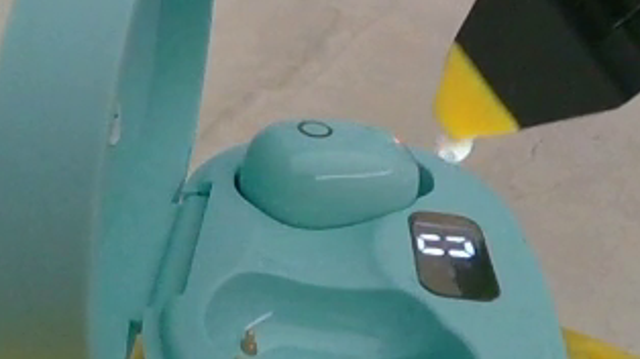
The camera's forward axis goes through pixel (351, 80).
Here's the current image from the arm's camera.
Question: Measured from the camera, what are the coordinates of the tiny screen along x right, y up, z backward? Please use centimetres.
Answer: (1.0, -1.8, -8.5)

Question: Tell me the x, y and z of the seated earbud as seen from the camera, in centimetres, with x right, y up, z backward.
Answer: (-0.2, -1.0, -8.8)

